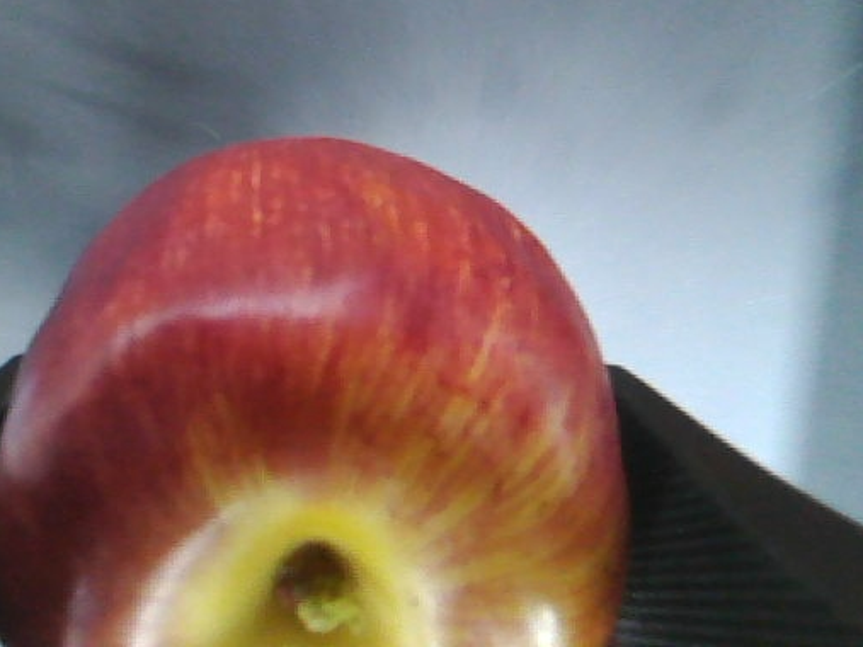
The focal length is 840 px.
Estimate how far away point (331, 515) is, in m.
0.07
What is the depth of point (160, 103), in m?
0.20
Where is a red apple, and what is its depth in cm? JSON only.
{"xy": [312, 416], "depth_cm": 7.1}
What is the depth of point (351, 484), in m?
0.07
